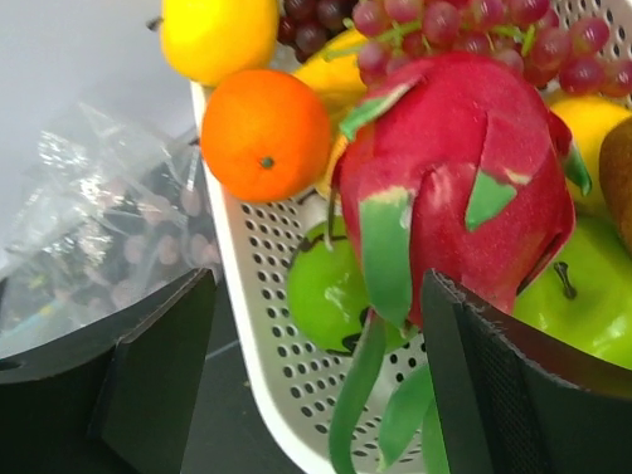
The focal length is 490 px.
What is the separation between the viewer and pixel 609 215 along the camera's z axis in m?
0.212

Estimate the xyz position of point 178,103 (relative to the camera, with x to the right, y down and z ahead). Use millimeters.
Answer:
(-122, -118, 435)

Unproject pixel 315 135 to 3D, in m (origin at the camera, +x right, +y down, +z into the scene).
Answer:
(0.000, -0.056, 0.271)

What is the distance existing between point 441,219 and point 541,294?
7.5cm

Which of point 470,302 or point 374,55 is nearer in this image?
point 470,302

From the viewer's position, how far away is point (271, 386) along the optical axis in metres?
0.251

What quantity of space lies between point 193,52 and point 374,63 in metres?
0.110

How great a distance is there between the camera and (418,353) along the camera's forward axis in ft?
0.967

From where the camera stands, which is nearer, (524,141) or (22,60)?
(524,141)

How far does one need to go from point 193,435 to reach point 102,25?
309 mm

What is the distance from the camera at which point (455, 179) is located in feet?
0.539

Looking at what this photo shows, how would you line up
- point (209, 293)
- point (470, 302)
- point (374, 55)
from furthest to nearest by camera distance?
point (374, 55) → point (209, 293) → point (470, 302)

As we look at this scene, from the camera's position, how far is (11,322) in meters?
0.435

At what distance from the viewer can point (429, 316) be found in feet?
0.458

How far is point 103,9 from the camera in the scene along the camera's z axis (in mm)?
347

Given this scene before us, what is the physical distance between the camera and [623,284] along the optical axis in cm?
19.5

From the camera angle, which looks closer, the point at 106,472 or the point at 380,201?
the point at 106,472

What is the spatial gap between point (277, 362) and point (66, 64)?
28.5 cm

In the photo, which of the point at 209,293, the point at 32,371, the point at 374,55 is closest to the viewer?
the point at 32,371

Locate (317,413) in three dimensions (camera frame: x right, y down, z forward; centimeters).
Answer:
(0.1, 9.2, 25.9)

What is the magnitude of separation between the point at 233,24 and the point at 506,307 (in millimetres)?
212

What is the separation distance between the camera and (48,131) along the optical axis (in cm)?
37.3

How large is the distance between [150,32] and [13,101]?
4.87 inches
